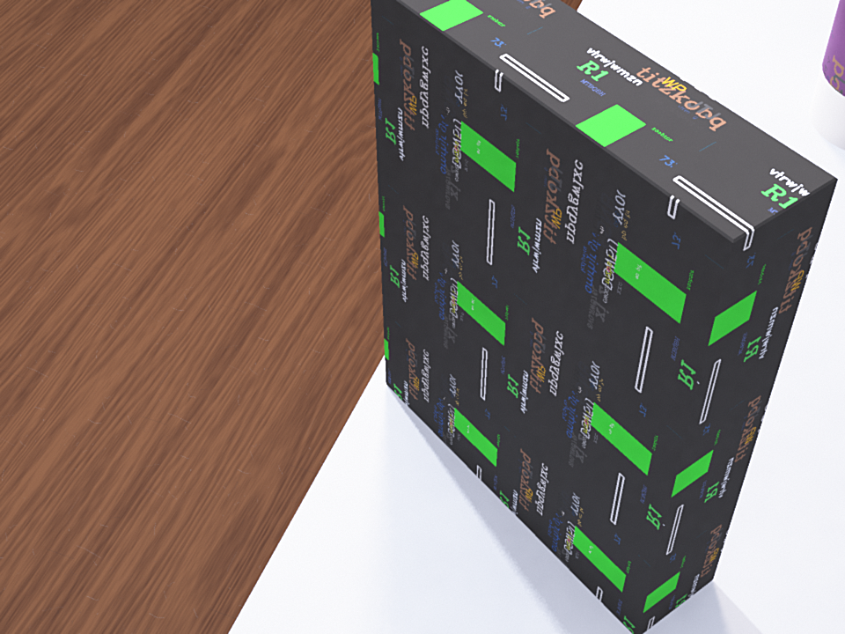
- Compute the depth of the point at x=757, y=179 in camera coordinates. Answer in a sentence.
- It's about 43.2 cm away.
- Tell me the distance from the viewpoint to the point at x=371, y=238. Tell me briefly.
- Looks like 212.0 cm.
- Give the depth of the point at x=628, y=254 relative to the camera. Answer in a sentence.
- I'd estimate 46.2 cm.
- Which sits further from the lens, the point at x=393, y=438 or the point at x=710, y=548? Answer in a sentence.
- I'd go with the point at x=393, y=438.
